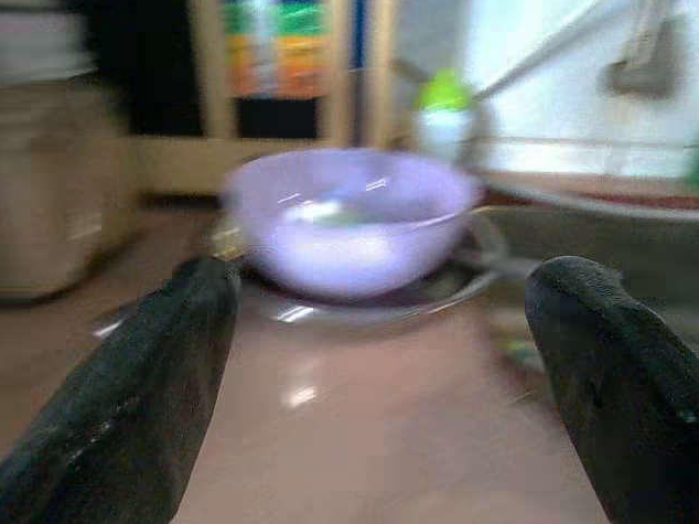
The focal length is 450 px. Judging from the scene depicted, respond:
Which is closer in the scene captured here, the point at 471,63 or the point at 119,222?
the point at 119,222

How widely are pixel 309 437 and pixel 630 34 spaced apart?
50.6 centimetres

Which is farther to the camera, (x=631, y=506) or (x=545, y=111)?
(x=545, y=111)

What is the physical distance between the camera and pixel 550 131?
49.7cm

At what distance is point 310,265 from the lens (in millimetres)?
219

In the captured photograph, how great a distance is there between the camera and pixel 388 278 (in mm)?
229

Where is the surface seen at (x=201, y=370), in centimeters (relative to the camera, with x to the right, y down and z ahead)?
(-2.6, 1.9, 7.8)

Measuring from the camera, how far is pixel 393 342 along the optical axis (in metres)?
0.23

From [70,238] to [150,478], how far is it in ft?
0.75

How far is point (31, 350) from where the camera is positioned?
0.22 m

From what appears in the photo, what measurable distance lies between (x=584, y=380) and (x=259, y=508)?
12.5 centimetres

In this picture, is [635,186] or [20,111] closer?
[20,111]

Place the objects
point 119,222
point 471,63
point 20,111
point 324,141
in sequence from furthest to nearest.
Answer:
point 471,63, point 324,141, point 119,222, point 20,111

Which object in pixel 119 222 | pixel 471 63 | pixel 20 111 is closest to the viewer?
pixel 20 111

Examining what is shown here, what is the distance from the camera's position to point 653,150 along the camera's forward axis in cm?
50.9

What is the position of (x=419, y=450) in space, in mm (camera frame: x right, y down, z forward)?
(28, 75, 176)

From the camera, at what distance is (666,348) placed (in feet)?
0.21

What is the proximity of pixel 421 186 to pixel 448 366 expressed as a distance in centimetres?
13.0

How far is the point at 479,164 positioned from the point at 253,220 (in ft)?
1.19

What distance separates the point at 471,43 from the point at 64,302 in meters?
0.43

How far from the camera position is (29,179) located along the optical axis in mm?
220

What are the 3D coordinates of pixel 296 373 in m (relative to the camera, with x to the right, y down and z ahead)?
(-0.026, 0.053, 0.211)

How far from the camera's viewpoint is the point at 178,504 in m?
0.07
